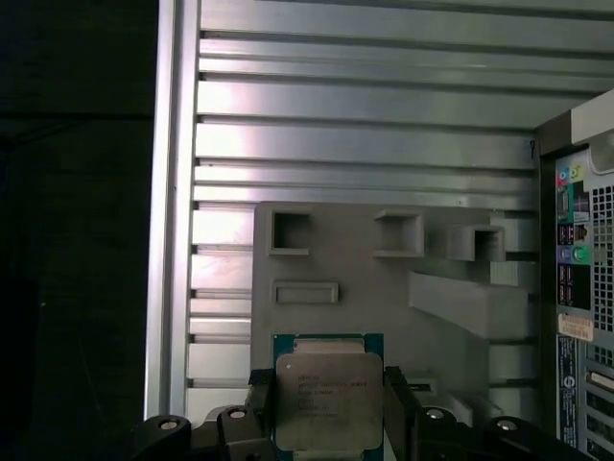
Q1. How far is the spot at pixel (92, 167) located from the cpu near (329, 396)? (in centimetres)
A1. 124.1cm.

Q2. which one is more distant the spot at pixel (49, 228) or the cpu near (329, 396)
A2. The spot at pixel (49, 228).

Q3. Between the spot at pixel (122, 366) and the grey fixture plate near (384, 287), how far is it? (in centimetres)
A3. 108.0cm.

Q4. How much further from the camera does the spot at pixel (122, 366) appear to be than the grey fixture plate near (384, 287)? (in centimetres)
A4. 80.5cm.

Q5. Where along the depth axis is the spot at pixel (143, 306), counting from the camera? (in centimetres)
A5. 115.8cm.

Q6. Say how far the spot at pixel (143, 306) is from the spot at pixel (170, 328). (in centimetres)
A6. 90.4cm.

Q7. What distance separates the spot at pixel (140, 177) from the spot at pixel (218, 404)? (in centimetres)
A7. 99.2cm.

